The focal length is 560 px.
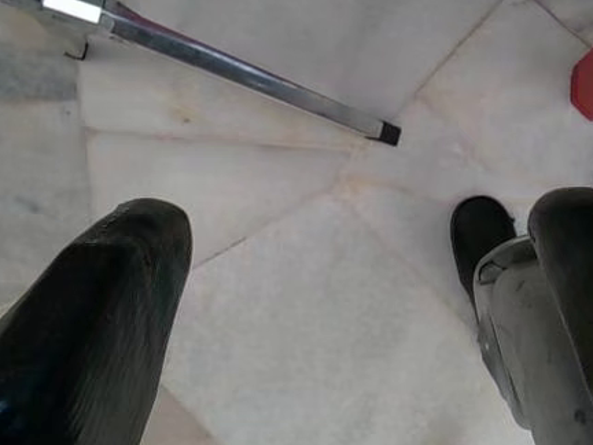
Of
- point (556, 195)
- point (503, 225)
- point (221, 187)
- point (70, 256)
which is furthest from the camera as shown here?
point (221, 187)

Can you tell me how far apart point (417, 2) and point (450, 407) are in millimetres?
464

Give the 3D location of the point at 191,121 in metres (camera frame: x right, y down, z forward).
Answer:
(-0.126, -0.122, 0.675)

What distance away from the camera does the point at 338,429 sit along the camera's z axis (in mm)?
667

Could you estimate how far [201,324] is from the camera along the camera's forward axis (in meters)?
0.69

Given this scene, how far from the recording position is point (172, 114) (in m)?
0.68

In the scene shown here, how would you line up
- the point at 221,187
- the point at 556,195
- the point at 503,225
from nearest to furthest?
1. the point at 556,195
2. the point at 503,225
3. the point at 221,187

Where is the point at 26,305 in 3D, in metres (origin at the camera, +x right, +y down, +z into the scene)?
(-0.033, 0.010, 0.071)

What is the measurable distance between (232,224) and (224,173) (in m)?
0.06

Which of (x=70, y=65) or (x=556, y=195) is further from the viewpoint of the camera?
(x=70, y=65)

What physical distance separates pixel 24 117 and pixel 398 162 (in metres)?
0.48

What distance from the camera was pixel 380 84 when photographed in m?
0.63

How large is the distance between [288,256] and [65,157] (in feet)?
1.02

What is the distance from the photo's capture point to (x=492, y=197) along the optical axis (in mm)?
613

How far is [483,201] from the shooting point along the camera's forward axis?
61.0cm

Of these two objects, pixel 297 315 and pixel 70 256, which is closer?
pixel 70 256

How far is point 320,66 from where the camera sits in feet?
2.10

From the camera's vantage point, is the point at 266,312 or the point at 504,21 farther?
the point at 266,312

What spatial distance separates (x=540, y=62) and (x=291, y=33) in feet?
0.93

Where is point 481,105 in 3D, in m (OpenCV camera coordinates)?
(0.208, -0.132, 0.608)

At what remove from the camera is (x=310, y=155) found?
0.65 m

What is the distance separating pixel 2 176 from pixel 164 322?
0.74 m

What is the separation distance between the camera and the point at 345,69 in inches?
24.97
